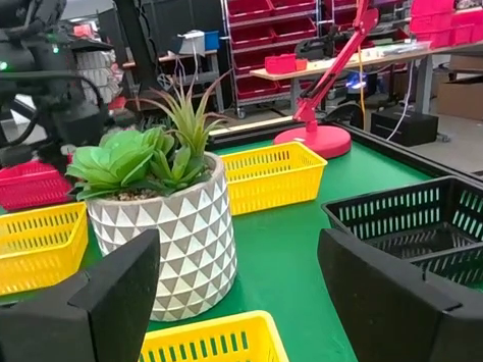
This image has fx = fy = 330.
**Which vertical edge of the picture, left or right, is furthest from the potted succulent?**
right

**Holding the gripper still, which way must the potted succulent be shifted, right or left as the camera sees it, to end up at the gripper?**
right

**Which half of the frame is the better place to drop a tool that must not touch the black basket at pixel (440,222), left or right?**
left

